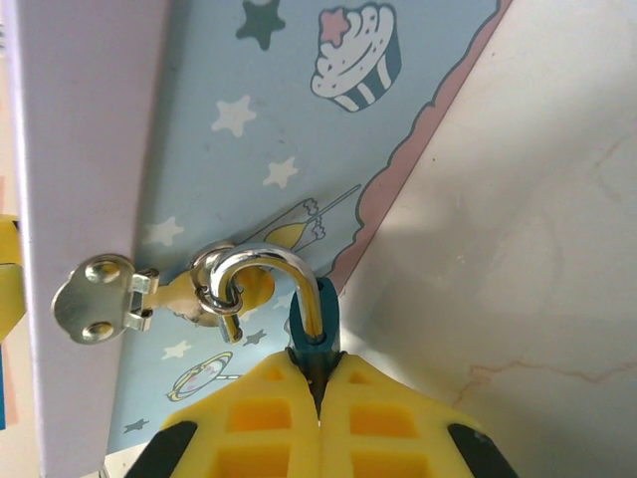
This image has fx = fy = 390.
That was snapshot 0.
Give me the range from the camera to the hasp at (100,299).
Roughly 7.5cm

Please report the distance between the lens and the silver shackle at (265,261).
Roughly 7.7cm

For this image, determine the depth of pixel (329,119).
Roughly 7.2cm

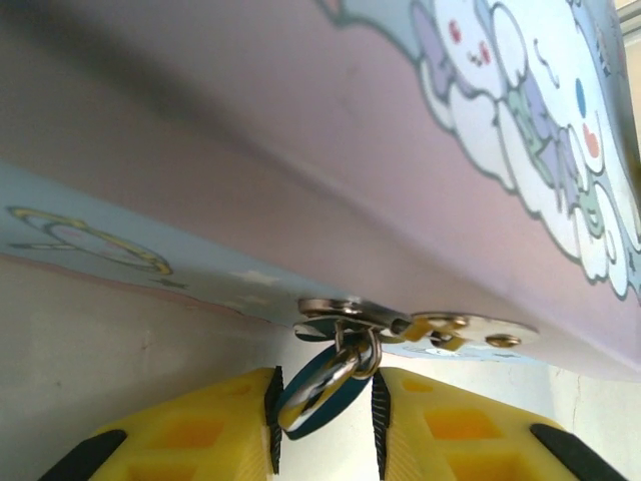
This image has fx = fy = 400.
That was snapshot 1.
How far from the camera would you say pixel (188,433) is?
Roughly 6.5cm

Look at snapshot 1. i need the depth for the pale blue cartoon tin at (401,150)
Roughly 3.8cm

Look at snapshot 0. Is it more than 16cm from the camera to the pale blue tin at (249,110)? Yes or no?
No

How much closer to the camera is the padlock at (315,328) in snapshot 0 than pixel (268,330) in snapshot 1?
2.1cm

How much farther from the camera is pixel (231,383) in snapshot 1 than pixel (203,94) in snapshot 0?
2.1cm

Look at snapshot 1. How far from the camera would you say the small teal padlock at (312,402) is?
Roughly 7.2cm

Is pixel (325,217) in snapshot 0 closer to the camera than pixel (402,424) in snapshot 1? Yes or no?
No

